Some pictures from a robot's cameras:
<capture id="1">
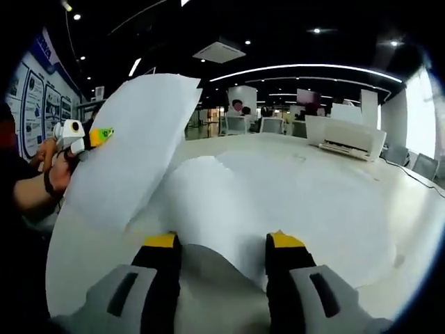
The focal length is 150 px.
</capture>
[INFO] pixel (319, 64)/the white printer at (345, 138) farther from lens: Pixel (319, 64).
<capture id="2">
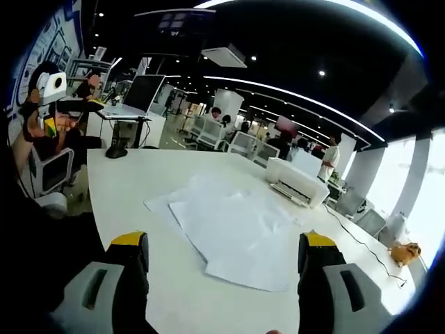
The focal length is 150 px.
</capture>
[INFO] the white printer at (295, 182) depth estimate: 0.790 m.
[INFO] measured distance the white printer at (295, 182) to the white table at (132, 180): 0.815 m.
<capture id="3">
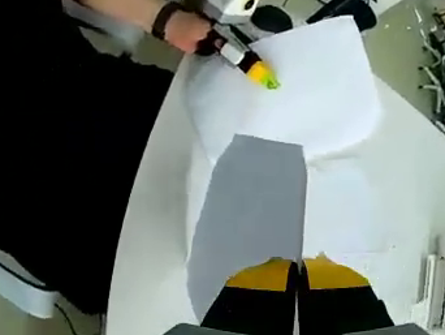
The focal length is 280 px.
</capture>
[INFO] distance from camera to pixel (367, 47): 1.992 m.
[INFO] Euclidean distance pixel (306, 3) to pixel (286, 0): 0.199 m.
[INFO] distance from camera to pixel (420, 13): 2.923 m.
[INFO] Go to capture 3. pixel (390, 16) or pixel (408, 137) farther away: Pixel (390, 16).
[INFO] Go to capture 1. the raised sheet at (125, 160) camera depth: 0.173 m.
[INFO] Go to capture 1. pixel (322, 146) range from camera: 0.512 m.
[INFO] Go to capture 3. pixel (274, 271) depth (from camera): 0.099 m.
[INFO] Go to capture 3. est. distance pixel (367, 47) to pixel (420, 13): 2.370 m.
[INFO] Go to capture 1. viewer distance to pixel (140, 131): 0.188 m.
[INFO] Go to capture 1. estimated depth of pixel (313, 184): 0.222 m.
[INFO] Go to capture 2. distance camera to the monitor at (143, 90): 0.664 m.
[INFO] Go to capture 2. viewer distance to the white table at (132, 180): 0.383 m.
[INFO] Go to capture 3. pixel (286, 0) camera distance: 1.622 m.
